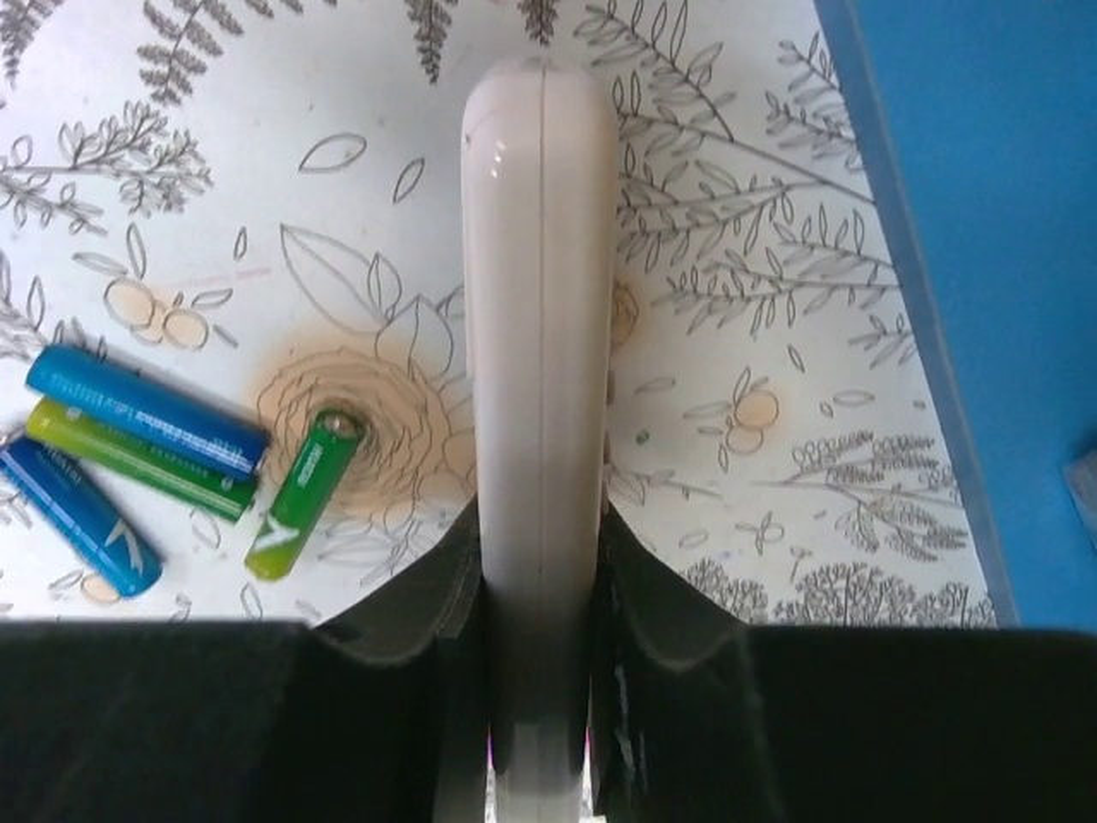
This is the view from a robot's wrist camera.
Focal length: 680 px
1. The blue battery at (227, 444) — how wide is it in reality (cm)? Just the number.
1.1
